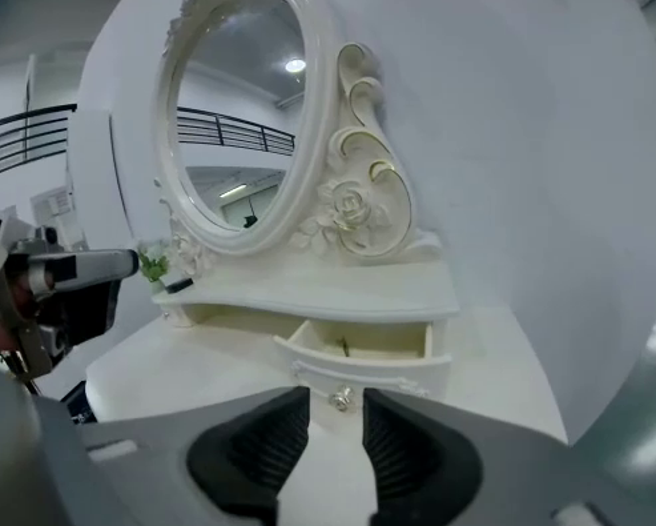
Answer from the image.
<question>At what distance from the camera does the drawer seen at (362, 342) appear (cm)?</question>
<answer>24.5</answer>
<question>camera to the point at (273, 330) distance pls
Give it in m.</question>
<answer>0.375</answer>
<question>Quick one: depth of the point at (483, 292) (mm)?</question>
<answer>282</answer>
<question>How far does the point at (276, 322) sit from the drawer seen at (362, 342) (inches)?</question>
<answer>8.7</answer>
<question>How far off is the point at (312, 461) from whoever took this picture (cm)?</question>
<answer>13.7</answer>
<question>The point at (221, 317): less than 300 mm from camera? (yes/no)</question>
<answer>No.</answer>
